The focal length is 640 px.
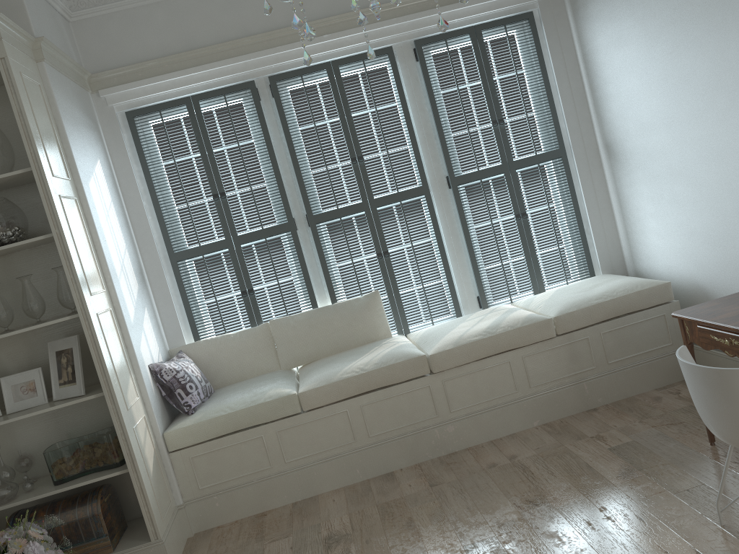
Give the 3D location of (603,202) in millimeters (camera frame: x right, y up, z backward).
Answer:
(1684, 537, -4602)

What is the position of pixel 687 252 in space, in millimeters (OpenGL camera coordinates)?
(1916, 146, -3857)

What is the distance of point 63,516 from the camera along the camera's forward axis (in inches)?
125

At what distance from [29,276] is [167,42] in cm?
184

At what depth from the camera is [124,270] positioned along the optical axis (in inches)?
148

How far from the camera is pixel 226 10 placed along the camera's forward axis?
421 centimetres

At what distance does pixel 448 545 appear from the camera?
2804 millimetres

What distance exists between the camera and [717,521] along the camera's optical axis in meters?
2.46

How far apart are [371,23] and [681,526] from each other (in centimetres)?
347

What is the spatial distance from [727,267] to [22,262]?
3.82 meters

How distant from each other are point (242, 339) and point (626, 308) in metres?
2.44

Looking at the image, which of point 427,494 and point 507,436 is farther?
point 507,436

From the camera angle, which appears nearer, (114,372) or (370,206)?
(114,372)

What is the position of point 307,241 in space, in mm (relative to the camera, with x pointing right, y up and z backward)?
(-430, 246, -4410)

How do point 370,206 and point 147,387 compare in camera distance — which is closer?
point 147,387

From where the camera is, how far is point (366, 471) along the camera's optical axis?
3.74 metres

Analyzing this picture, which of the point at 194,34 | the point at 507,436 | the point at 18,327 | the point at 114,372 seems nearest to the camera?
the point at 114,372

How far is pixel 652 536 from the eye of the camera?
2.48 metres

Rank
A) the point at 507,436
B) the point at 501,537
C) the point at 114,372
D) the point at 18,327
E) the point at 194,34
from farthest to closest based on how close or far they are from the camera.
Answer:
the point at 194,34, the point at 507,436, the point at 18,327, the point at 114,372, the point at 501,537

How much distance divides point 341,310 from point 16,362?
1934mm

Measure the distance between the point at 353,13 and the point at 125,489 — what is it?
3273mm

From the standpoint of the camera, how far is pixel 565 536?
8.65ft

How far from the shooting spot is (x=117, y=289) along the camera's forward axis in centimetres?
353
